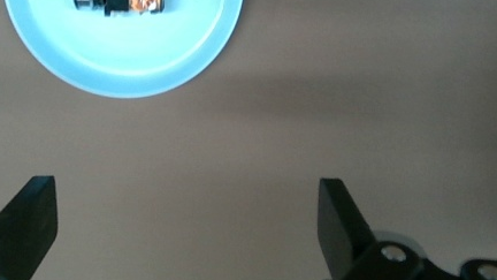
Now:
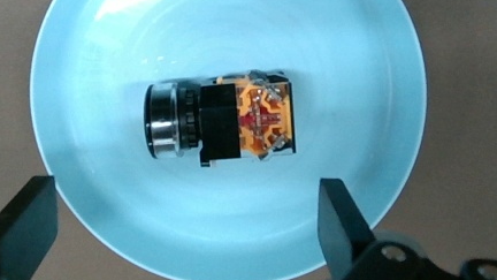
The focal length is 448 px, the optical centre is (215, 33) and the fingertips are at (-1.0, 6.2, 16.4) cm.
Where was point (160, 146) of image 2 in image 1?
[81, 1]
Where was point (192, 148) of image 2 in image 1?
[100, 4]
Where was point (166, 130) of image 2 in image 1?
out of view
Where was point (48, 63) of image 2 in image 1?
out of view
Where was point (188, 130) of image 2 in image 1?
out of view
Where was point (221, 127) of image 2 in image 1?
out of view
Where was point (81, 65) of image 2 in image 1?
out of view
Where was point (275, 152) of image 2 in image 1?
[150, 11]
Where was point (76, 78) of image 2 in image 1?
out of view
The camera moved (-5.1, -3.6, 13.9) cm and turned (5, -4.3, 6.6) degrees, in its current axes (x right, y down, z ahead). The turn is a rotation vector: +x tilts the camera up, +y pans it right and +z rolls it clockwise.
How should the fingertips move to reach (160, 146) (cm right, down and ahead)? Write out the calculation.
Match in image 1: (81, 1)
Lens distortion: small
Without the rotation = (81, 1) rotated by (-5, 4.3, -6.6) degrees = (116, 54)
Disparity in y = 54 − 146 = -92 px
Pixels from centre = 54 − 33 = 21 px
Depth = (focal length × move down − pixels from centre × move ahead) ÷ disparity = (448 × (-3.6) − 21 × 13.9) ÷ (-92) = (-1612.8 − 291.9) ÷ (-92) = -1904.7 ÷ (-92) = 20.7 cm
Right of the camera = (x − centre x) × depth ÷ focal length = (160 − 215) × 20.7 ÷ 448 = -2.5 cm
Down from the camera = (y − centre y) × depth ÷ focal length = (146 − 33) × 20.7 ÷ 448 = 5.2 cm
From the fingertips = (right, down, depth) − fingertips = (-2.5, 5.2, 20.7) − (-1.0, 6.2, 16.4) = (-1.5, -1.0, 4.3) cm
Would closing now pinch that exact spot? no
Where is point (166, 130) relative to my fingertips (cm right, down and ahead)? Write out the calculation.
Match in image 1: out of view, so can't triangulate
Depth ≈ 20.1 cm
Right of the camera = (x − centre x) × depth ÷ focal length = (166 − 215) × 20.1 ÷ 448 = -2.2 cm
Down from the camera = (y − centre y) × depth ÷ focal length = (130 − 33) × 20.1 ÷ 448 = 4.4 cm
From the fingertips = (right, down, depth) − fingertips = (-2.2, 4.4, 20.1) − (-1.0, 6.2, 16.4) = (-1.2, -1.8, 3.7) cm
Would closing now pinch that exact spot? no
